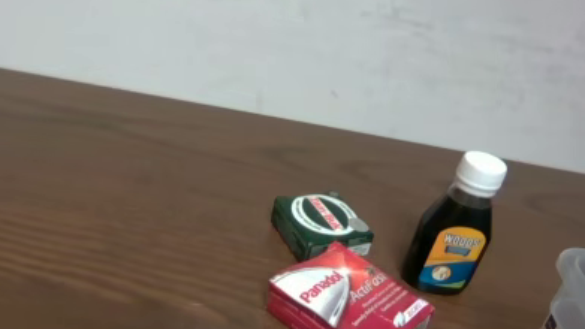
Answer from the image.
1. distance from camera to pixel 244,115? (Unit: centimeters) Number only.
61.3
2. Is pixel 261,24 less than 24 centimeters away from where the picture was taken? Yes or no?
No
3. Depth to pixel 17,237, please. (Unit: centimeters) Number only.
34.7
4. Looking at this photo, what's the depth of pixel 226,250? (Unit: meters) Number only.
0.377
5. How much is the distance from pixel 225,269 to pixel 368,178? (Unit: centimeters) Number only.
22.2
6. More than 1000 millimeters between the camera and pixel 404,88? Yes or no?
No
